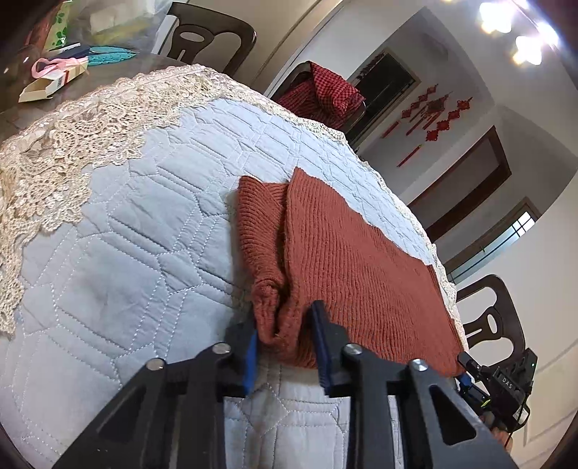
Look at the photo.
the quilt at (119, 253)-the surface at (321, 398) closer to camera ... The quilt at (119, 253)
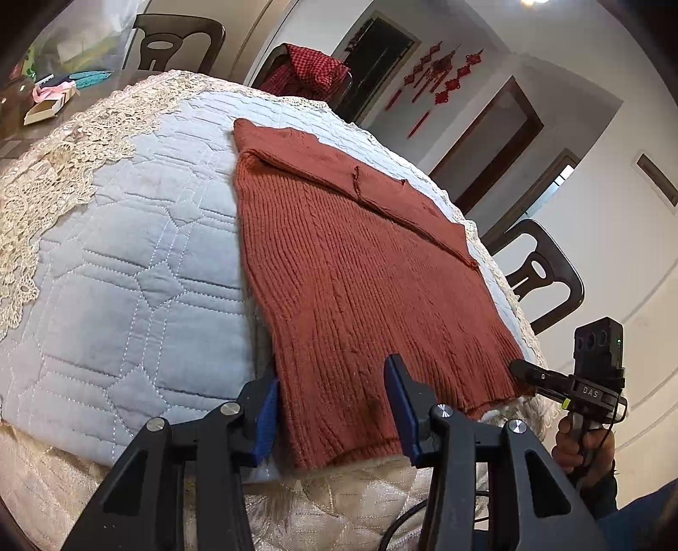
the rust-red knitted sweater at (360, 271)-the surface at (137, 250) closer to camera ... The surface at (137, 250)
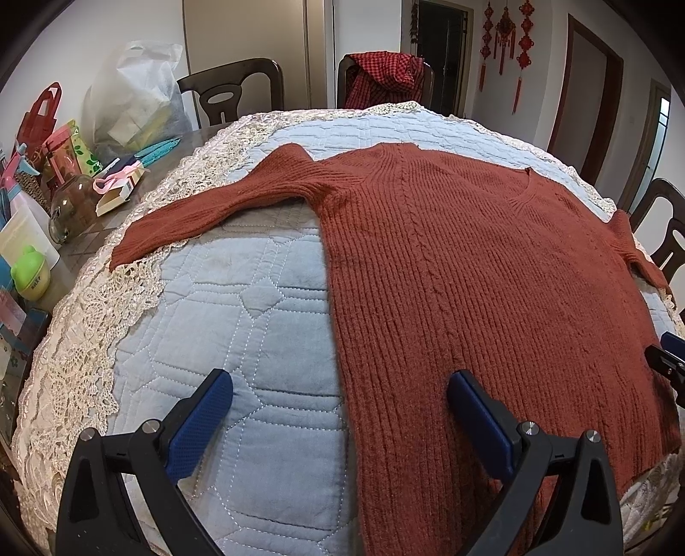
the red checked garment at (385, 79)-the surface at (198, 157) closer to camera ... The surface at (198, 157)
